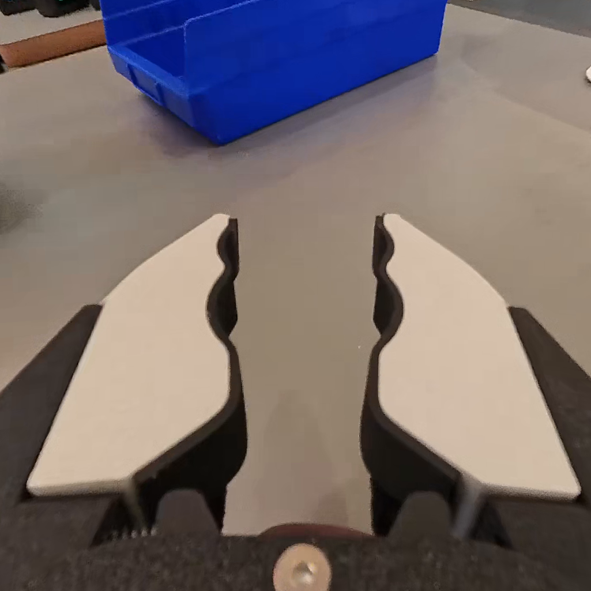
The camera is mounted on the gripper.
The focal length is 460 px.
**Question:** Estimate the camera's range to the spot at pixel [173, 304].
(A) 2.0 centimeters
(B) 20.3 centimeters
(C) 4.3 centimeters
(D) 9.4 centimeters
**Answer:** D

**Question:** How much further from the lens than the spot at pixel [221, 473] is the spot at pixel [466, 109]?
(A) 29.8 centimeters
(B) 55.5 centimeters
**Answer:** A

**Question:** Let me know the depth of the spot at pixel [74, 281].
(A) 9.2 centimeters
(B) 16.4 centimeters
(C) 29.3 centimeters
(D) 52.1 centimeters
**Answer:** C

